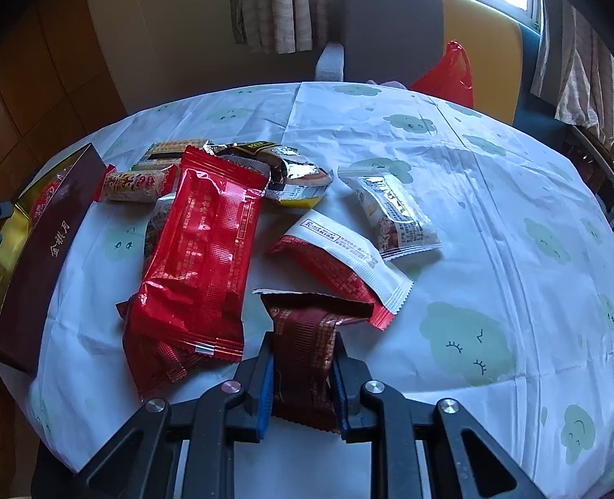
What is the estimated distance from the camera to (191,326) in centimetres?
11.2

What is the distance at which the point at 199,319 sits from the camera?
114mm

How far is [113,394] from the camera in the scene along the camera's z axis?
102 millimetres

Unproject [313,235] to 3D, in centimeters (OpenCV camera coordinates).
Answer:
(0.4, -0.8, 14.4)

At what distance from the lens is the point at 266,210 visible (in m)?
0.182

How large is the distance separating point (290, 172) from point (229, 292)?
8.3cm

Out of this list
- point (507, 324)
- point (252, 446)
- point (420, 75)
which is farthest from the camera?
point (420, 75)

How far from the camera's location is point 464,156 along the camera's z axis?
22.3 cm

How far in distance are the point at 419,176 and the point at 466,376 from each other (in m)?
0.166

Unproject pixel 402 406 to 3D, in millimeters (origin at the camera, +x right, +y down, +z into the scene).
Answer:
(30, 47, 62)

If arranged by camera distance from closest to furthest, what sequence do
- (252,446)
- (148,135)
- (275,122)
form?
(252,446)
(275,122)
(148,135)

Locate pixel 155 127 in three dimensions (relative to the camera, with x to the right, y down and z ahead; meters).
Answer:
(-0.234, -0.197, 0.308)

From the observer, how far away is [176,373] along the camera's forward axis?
10.3cm

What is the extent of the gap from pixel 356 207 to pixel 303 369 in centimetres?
12.7

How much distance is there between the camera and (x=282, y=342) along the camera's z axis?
0.095m

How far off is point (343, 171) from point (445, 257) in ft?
0.332

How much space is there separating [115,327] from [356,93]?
39.4cm

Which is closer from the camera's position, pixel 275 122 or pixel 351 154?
pixel 351 154

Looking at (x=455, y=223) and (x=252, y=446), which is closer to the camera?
(x=252, y=446)

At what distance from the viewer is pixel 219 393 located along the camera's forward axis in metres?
0.067

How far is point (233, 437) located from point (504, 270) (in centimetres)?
19.4

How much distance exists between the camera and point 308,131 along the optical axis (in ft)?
0.817

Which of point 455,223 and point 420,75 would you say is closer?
point 455,223
